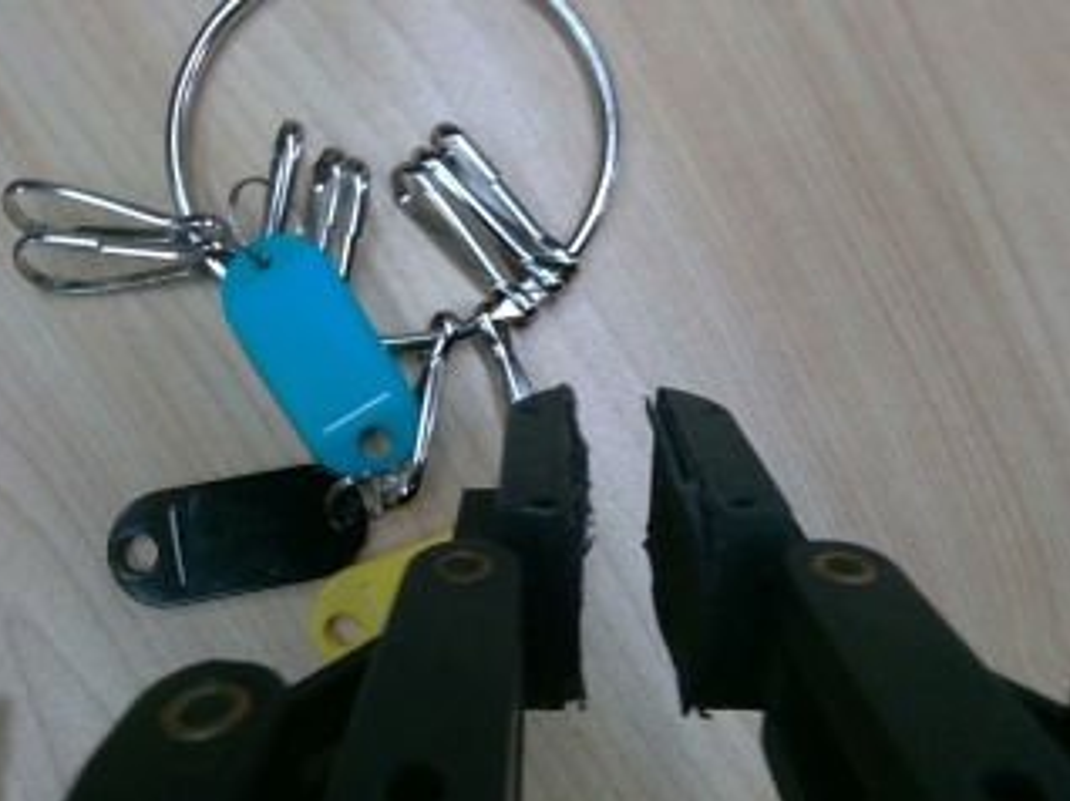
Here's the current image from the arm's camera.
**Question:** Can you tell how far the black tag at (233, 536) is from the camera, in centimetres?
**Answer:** About 13.5 centimetres from the camera.

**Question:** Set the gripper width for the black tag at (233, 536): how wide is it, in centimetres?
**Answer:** Something like 2.1 centimetres.

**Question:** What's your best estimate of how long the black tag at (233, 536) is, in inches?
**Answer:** I'd guess 1.9 inches.

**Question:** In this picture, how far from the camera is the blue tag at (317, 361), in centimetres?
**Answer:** 13.2 centimetres from the camera.

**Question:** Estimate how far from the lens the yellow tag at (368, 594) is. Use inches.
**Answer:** Somewhere near 5.3 inches.

